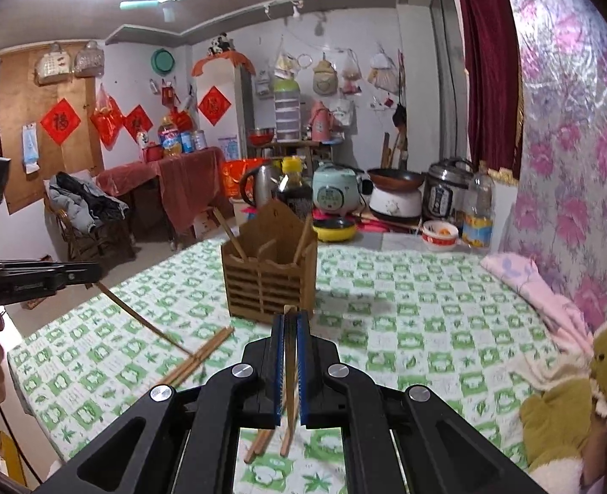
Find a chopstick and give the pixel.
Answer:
[289, 389]

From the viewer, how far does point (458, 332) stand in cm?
37.6

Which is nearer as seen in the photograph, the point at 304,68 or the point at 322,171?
the point at 322,171

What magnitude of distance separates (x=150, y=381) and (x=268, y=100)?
2806 millimetres

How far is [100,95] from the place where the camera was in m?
1.615

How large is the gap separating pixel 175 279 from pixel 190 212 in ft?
5.254

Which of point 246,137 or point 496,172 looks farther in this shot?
point 246,137

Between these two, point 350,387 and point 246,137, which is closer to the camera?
point 350,387

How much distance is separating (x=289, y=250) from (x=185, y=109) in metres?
3.093

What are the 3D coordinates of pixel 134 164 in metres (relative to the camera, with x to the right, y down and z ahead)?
(-1.341, -0.668, 1.692)

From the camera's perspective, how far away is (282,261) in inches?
17.41

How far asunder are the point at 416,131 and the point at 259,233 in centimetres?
217.6

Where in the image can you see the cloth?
(224, 374)

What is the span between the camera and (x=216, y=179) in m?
2.252

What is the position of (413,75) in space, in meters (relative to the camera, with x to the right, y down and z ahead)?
(0.996, -1.516, 1.801)

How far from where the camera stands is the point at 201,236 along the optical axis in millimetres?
2237

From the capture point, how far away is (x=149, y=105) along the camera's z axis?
89.11 inches

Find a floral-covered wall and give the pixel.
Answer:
(578, 151)

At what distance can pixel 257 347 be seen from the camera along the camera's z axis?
0.302 ft

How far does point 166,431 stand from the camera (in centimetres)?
4.9
